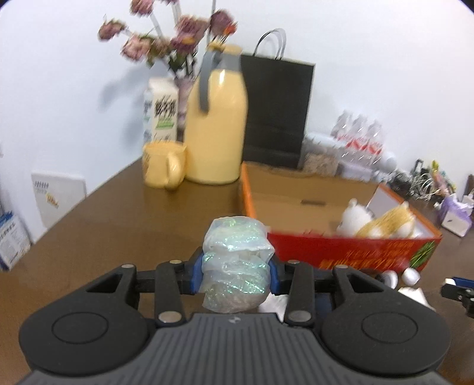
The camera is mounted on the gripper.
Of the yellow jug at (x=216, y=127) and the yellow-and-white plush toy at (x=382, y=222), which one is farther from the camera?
The yellow jug.
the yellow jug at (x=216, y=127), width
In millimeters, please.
~135 millimeters.
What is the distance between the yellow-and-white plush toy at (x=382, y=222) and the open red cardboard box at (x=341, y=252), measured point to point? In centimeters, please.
~9.7 centimeters.
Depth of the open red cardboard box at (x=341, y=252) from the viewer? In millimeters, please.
~231 millimeters.
